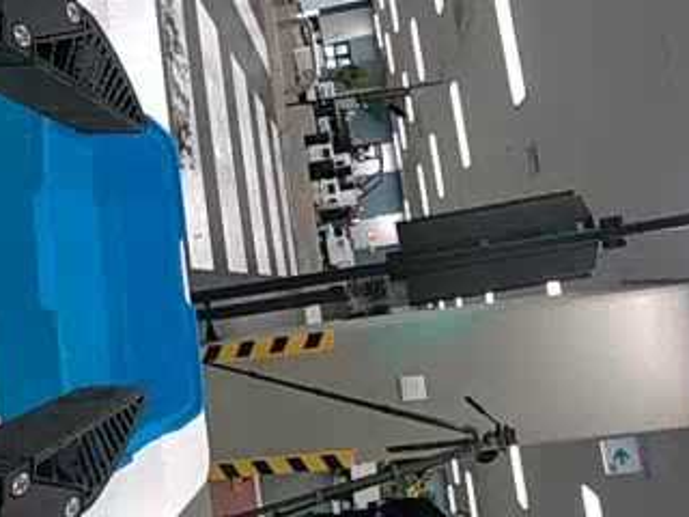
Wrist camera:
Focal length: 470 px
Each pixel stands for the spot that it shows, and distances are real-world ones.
- Checking: how far is pixel (397, 431) from pixel (418, 347)?
- My estimate is 0.45 m.
- How far is pixel (511, 158) from where the picture was taken?
- Approximately 5.18 m.
- Give the depth of pixel (252, 160) relative to the camera.
- Maybe 4.82 m.
- Which of these is closer to the viewer: pixel (418, 347) or pixel (606, 136)?
- That would be pixel (418, 347).
- Checking: how far is pixel (397, 431) from my camera right now?
- I'd estimate 2.46 m.
- Give me the depth of pixel (662, 350).
- I'd estimate 2.39 m.
- What distance is pixel (20, 399) from the camera at?
- About 0.29 m from the camera.
